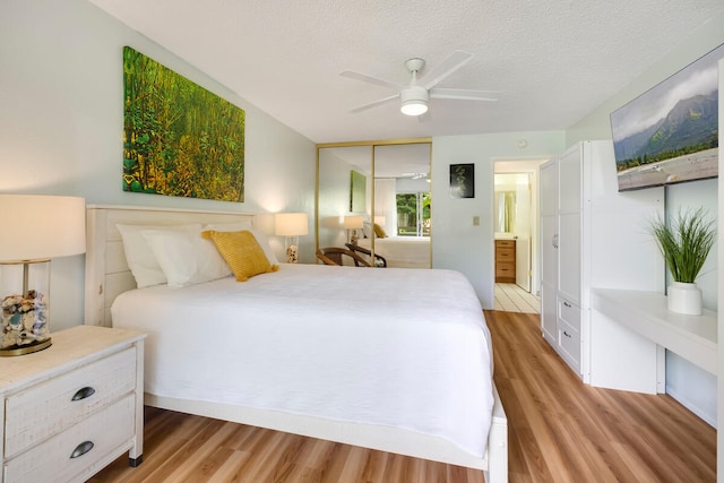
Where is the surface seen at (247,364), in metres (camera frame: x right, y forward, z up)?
(-0.55, 1.50, -0.59)

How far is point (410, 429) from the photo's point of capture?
1.33 m

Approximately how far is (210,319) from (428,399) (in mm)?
1088

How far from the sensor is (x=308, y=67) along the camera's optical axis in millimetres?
2471

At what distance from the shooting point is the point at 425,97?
225 cm

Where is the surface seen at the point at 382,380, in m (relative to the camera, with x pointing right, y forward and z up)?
(0.09, 1.36, -0.60)

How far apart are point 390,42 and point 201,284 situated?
2023 millimetres

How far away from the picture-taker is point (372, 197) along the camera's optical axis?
15.7 ft

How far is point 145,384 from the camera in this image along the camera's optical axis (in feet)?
5.44

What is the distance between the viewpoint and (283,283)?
2.07 meters

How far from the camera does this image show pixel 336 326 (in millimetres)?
1422

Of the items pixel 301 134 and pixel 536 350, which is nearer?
pixel 536 350

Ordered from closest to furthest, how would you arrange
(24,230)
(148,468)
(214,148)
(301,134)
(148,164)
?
(24,230) < (148,468) < (148,164) < (214,148) < (301,134)

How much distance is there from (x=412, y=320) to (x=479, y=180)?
3499mm

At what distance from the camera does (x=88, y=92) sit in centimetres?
180

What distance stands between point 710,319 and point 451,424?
154 cm

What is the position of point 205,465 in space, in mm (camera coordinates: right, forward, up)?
(-735, 1470, -1051)

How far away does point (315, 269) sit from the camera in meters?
2.73

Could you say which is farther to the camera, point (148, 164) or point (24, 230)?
point (148, 164)

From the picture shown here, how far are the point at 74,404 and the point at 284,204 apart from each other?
9.72 feet

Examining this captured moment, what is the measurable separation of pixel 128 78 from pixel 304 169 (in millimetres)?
2603

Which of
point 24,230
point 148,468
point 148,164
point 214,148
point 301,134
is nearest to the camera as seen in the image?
point 24,230

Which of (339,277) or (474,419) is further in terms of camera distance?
(339,277)
